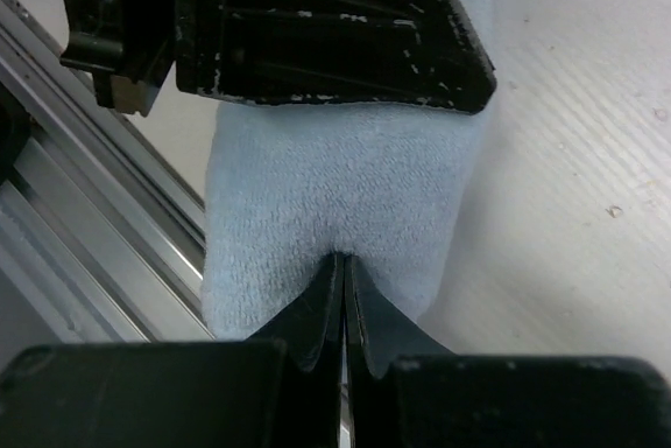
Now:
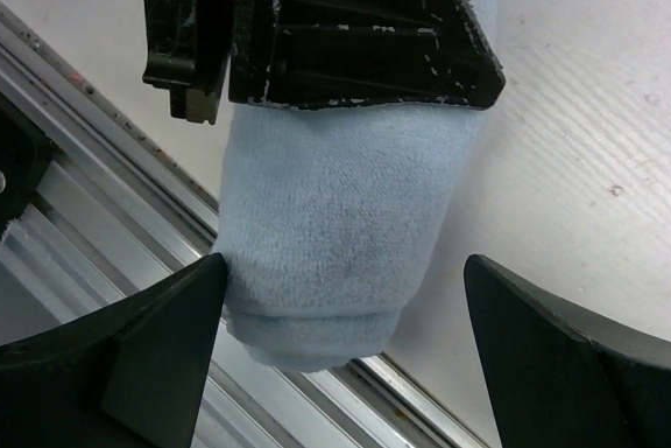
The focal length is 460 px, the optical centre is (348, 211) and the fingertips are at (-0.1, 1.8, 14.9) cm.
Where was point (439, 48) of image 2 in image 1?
[420, 43]
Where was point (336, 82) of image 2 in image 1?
[301, 75]
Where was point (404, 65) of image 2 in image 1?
[380, 61]
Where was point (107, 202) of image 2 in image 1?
[88, 187]
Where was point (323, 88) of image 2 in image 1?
[285, 81]
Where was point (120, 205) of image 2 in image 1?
[100, 191]
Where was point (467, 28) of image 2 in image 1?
[452, 22]
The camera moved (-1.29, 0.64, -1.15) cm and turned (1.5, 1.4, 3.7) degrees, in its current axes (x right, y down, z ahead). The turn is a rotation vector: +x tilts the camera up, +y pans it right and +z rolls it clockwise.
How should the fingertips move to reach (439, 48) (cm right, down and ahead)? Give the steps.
Same point in image 1: (420, 43)
Lens distortion: small
Without the rotation = (420, 43) rotated by (-1.5, -1.4, -3.7) degrees = (397, 53)
Shift in x = 397 - 439 = -42 px
Pixels from centre = 397 - 348 = 49 px
Depth = (focal length * move right - pixels from centre * move ahead) / shift = (460 * (-1.29) - 49 * (-1.15)) / (-42) = (-593.4 - (-56.35)) / (-42) = -537.05 / (-42) = 12.8 cm
Right of the camera = (x - centre x) * depth / focal length = (439 - 348) * 12.8 / 460 = 2.5 cm
Down from the camera = (y - centre y) * depth / focal length = (48 - 211) * 12.8 / 460 = -4.5 cm
From the fingertips = (right, down, depth) - fingertips = (2.5, -4.5, 12.8) - (-0.1, 1.8, 14.9) = (2.6, -6.3, -2.1) cm
Is that point where the fingertips would close? no
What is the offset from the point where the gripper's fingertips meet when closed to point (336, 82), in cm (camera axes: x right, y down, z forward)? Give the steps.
Same point in image 1: (301, 75)
Lens distortion: small
Without the rotation = (301, 75) rotated by (-1.5, -1.4, -3.7) degrees = (282, 91)
Shift in x = 282 - 336 = -54 px
Pixels from centre = 282 - 348 = -66 px
Depth = (focal length * move right - pixels from centre * move ahead) / shift = (460 * (-1.29) - (-66) * (-1.15)) / (-54) = (-593.4 - 75.9) / (-54) = -669.3 / (-54) = 12.4 cm
Right of the camera = (x - centre x) * depth / focal length = (336 - 348) * 12.4 / 460 = -0.3 cm
Down from the camera = (y - centre y) * depth / focal length = (82 - 211) * 12.4 / 460 = -3.5 cm
From the fingertips = (right, down, depth) - fingertips = (-0.3, -3.5, 12.4) - (-0.1, 1.8, 14.9) = (-0.2, -5.3, -2.5) cm
Is that point where the fingertips would close? no
